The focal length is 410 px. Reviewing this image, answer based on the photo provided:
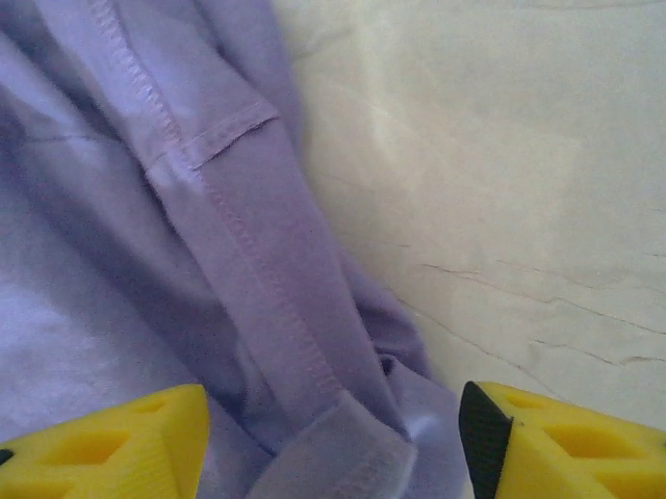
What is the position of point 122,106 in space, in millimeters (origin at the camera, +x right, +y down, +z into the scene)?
(-62, -44, 123)

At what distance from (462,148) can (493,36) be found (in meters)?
0.040

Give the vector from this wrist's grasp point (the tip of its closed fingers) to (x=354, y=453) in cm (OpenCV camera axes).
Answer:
(0.5, 1.6, 0.9)

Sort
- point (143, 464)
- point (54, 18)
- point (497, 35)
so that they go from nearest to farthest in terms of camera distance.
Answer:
point (143, 464)
point (54, 18)
point (497, 35)

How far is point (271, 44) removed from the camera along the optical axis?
13.0 cm

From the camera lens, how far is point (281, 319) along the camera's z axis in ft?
0.406

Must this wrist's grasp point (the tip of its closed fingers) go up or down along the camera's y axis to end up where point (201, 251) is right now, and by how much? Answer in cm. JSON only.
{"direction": "up", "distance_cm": 3.5}

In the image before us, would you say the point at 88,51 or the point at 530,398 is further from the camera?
the point at 88,51

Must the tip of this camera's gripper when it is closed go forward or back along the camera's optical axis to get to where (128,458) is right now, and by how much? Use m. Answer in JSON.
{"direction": "back", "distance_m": 0.031}

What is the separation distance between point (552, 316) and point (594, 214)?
0.040 metres

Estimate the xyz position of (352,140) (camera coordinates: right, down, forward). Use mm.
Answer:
(9, -40, 150)

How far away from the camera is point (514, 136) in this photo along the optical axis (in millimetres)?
145

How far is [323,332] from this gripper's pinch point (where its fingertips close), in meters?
0.033

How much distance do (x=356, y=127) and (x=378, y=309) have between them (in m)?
0.066

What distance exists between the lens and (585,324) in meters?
0.149

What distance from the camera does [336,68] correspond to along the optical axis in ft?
0.486

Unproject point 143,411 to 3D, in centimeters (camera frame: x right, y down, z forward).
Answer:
(-3.6, 3.1, 7.8)

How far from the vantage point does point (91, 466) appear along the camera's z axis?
61 mm

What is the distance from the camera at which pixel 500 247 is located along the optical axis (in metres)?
0.149

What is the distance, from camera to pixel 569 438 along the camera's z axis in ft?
0.236

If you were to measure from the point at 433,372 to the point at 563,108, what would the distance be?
0.348ft

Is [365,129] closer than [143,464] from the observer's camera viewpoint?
No

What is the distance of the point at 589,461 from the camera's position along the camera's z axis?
0.060 meters

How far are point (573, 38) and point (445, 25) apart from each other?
44 millimetres

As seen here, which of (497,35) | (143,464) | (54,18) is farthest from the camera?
(497,35)

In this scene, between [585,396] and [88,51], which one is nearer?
[88,51]

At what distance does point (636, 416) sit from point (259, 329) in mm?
143
